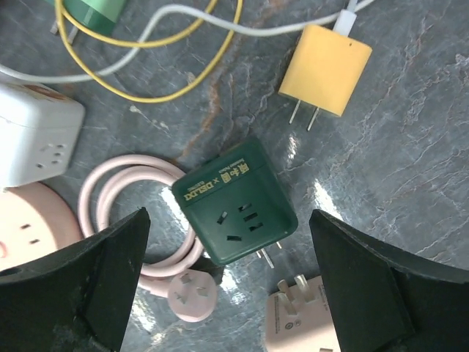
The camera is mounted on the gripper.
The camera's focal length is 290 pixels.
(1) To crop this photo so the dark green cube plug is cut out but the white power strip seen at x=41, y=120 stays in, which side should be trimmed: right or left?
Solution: Right
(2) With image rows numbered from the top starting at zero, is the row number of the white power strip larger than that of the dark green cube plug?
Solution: No
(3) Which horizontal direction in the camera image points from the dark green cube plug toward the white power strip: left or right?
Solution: Left
